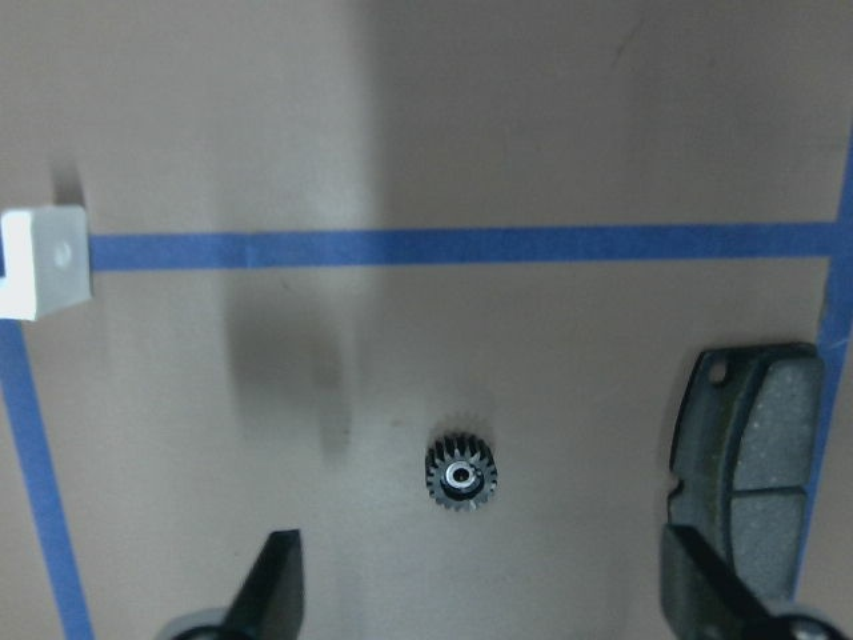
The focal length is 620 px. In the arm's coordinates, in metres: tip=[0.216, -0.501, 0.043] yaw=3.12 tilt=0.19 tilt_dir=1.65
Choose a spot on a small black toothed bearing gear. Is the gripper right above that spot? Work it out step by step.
Small black toothed bearing gear: pixel (460, 463)
Where the gripper would land: (466, 467)
Error right in the image ≈ -0.002 m
Error up in the image ≈ 0.001 m
Image right, in the arm's axes = (cos(yaw), sin(yaw)) = (cos(3.12), sin(3.12)) = (-1.000, 0.022)
Image up, in the arm's axes = (-sin(yaw), cos(yaw)) = (-0.022, -1.000)
Move = error right * image right + error up * image up = -0.002 * (-1.000, 0.022) + 0.001 * (-0.022, -1.000) = (0.002, -0.001) m
New position = tip + move = (0.216, -0.501) + (0.002, -0.001) = (0.218, -0.502) m
Length of the move = sqrt(0.002^2 + (-0.001)^2) = 0.002 m
Lined up (within 0.02 m)? 0.002 < 0.02, so yes
